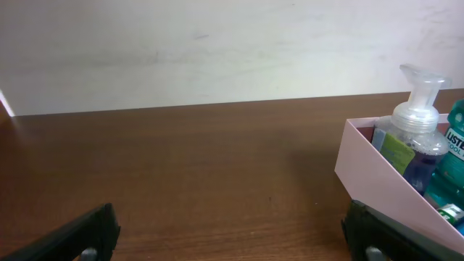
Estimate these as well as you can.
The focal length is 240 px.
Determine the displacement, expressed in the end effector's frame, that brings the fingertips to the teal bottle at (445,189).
Right 266mm, down 121mm and forward 159mm
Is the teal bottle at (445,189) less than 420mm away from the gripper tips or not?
Yep
